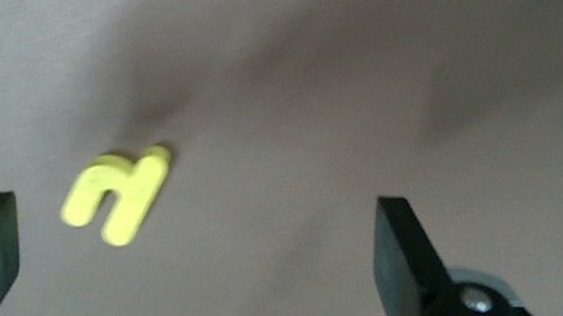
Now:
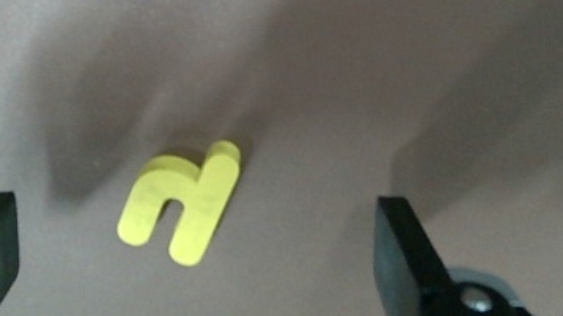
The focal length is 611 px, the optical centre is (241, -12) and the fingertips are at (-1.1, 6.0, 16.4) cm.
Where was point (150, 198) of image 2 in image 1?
[93, 188]
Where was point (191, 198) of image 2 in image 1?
[126, 190]
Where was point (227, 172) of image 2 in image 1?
[156, 169]
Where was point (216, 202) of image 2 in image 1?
[145, 193]
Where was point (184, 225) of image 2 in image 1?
[118, 212]
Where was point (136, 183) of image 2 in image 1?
[81, 175]
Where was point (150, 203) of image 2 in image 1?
[92, 193]
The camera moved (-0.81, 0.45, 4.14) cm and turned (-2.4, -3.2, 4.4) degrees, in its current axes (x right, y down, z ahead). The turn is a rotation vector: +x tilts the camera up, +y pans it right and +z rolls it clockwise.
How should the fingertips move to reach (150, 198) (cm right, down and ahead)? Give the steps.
In image 1: (93, 188)
Lens distortion: small
Without the rotation = (93, 188) rotated by (2.4, 3.2, -4.4) degrees = (145, 167)
Disparity in y = 167 - 198 = -31 px
Pixels from centre = 167 - (-12) = 179 px
Depth = (focal length · move down - pixels from centre · move ahead) / disparity = (611 · 0.45 - 179 · 4.14) / (-31) = (274.95 - 741.06) / (-31) = -466.11 / (-31) = 15.0 cm
Right of the camera = (x - centre x) · depth / focal length = (150 - 241) · 15.0 / 611 = -2.2 cm
Down from the camera = (y - centre y) · depth / focal length = (198 - (-12)) · 15.0 / 611 = 5.2 cm
Offset = (right, down, depth) - fingertips = (-2.2, 5.2, 15.0) - (-1.1, 6.0, 16.4) = (-1.1, -0.8, -1.4) cm
Between the fingers? yes
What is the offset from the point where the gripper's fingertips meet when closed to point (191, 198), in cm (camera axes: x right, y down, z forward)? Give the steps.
In image 1: (126, 190)
Lens distortion: small
Without the rotation = (126, 190) rotated by (2.4, 3.2, -4.4) degrees = (177, 167)
Disparity in y = 167 - 198 = -31 px
Pixels from centre = 167 - (-12) = 179 px
Depth = (focal length · move down - pixels from centre · move ahead) / disparity = (611 · 0.45 - 179 · 4.14) / (-31) = (274.95 - 741.06) / (-31) = -466.11 / (-31) = 15.0 cm
Right of the camera = (x - centre x) · depth / focal length = (191 - 241) · 15.0 / 611 = -1.2 cm
Down from the camera = (y - centre y) · depth / focal length = (198 - (-12)) · 15.0 / 611 = 5.2 cm
Offset = (right, down, depth) - fingertips = (-1.2, 5.2, 15.0) - (-1.1, 6.0, 16.4) = (-0.1, -0.8, -1.4) cm
Between the fingers? yes
